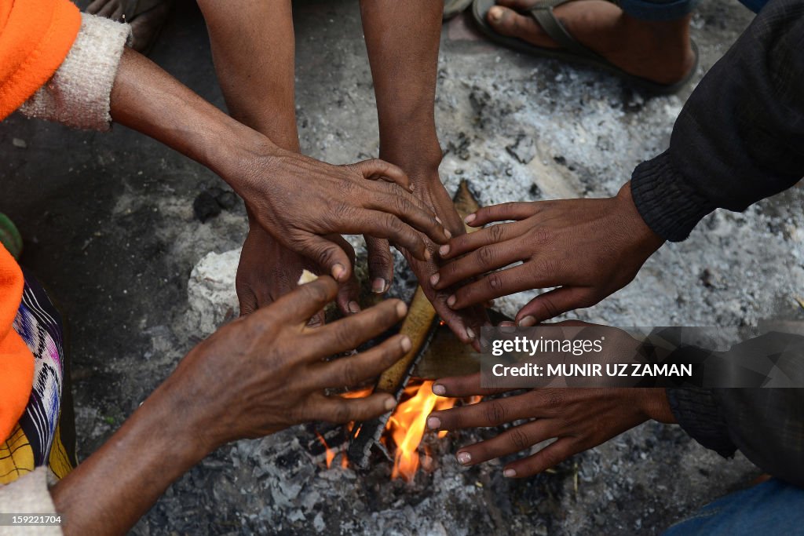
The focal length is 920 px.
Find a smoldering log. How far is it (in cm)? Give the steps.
Pixel: (403, 366)
Edges: (358, 465), (471, 193)
Apparent span = √((471 - 358)² + (465 - 193)²) = 295 px
True span ≈ 25.3 cm
Depth = focal length · true span / apparent span = 920 · 25.3 / 295 = 78.9 cm
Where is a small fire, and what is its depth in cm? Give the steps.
Pixel: (404, 428)
Edges: (327, 468), (480, 397)
Apparent span = √((480 - 327)² + (468 - 397)²) = 169 px
True span ≈ 14.5 cm
Depth = focal length · true span / apparent span = 920 · 14.5 / 169 = 78.9 cm
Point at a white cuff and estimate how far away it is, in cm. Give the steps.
Pixel: (84, 78)
Edges: (58, 122), (115, 23)
Apparent span = √((115 - 58)² + (122 - 23)²) = 114 px
True span ≈ 8.6 cm
Depth = focal length · true span / apparent span = 920 · 8.6 / 114 = 69.4 cm
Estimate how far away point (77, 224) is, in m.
0.908
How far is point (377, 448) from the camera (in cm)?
78.1
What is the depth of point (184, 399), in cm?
59.5
